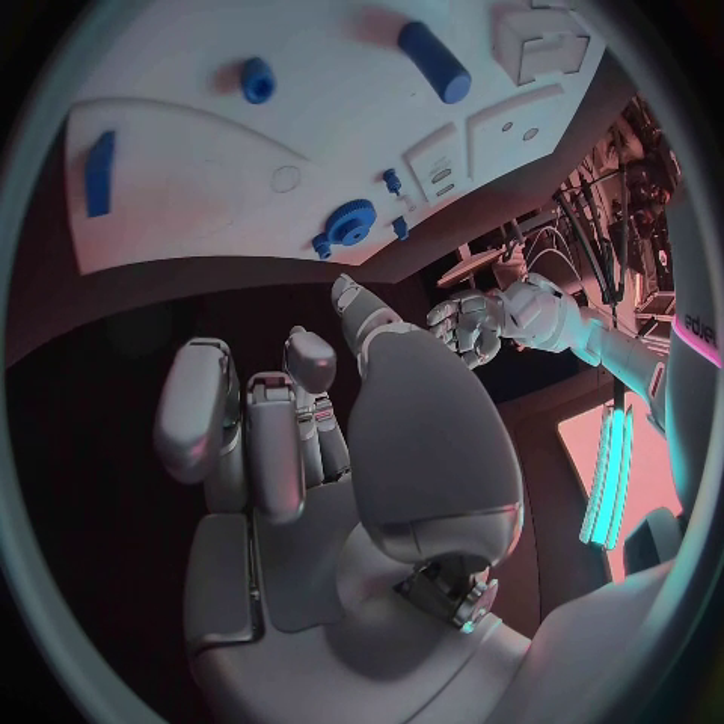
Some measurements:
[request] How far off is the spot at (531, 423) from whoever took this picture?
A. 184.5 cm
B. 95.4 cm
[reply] A
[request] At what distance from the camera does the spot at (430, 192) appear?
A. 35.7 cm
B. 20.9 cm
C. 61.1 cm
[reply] B
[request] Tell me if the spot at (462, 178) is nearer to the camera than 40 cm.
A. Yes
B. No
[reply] A
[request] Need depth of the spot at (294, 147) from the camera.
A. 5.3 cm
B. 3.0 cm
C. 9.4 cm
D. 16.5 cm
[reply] C
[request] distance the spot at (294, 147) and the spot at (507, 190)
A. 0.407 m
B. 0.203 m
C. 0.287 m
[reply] A
